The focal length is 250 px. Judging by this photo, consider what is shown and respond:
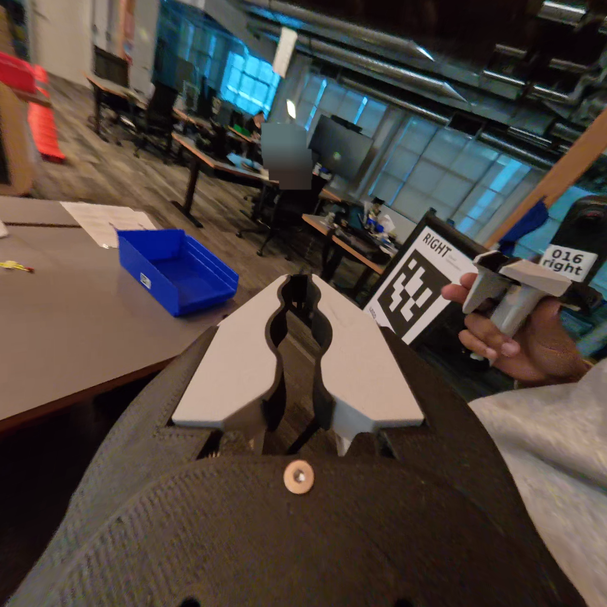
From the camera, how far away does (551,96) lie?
298.9 cm

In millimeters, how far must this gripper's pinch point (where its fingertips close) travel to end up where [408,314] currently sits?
430

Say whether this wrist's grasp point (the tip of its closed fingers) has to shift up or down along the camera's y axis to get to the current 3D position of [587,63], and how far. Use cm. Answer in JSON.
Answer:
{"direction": "up", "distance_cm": 251.4}

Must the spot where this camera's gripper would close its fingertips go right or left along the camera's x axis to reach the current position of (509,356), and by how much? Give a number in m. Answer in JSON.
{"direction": "right", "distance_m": 0.202}

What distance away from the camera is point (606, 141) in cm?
175.5

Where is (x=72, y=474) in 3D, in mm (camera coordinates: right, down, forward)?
(-792, 585, 873)

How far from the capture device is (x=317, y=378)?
7.7 centimetres

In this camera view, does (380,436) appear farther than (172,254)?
No

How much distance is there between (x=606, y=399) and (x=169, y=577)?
12.04 inches

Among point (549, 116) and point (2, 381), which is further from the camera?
point (549, 116)

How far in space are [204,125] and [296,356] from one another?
4485 millimetres

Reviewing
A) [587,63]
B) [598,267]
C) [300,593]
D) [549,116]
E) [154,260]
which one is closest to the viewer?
[300,593]

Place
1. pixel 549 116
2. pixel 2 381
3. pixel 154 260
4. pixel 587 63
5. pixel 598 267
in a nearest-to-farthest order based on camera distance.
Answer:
pixel 598 267 → pixel 2 381 → pixel 154 260 → pixel 587 63 → pixel 549 116

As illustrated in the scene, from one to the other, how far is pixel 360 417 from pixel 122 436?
58 mm

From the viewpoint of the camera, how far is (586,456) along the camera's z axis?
0.183m

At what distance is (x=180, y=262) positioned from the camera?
2.894ft

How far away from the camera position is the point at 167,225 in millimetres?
2483

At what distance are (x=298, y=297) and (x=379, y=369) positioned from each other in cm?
6.8

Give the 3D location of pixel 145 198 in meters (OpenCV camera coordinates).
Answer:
(-1.702, -1.130, 2.739)

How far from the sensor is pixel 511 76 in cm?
311.9

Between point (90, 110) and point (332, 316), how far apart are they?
22.186ft

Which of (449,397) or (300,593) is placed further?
(449,397)

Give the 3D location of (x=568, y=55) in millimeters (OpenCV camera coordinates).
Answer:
(2859, -2675, 2747)

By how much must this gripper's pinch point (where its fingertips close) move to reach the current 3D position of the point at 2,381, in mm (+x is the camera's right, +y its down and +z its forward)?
(-489, 141, 260)

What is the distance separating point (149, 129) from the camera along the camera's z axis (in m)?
3.580

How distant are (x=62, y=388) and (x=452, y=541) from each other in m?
0.607

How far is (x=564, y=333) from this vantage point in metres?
0.247
